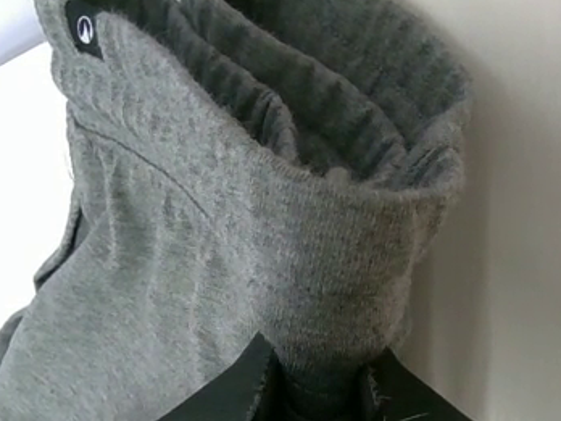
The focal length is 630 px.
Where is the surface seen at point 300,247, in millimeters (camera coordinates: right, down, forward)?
(4, 8, 127)

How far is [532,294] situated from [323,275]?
8.1cm

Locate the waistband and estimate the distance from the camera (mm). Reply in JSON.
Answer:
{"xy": [331, 229], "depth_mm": 126}

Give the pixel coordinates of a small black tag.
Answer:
(86, 29)

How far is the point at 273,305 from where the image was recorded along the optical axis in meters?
0.129

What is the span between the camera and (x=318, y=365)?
12.4 centimetres

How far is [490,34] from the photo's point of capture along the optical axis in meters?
0.190

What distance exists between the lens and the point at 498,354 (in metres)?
0.179

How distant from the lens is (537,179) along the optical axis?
6.93 inches

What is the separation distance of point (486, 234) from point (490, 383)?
0.045m

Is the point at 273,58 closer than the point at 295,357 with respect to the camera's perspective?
No

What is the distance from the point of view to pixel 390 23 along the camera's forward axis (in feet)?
0.604

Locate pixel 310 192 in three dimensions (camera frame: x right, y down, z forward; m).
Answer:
(0.006, -0.004, 0.128)

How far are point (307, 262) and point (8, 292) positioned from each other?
336 mm

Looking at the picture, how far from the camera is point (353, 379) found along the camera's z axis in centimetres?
12.2

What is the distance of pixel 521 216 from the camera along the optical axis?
0.178 metres
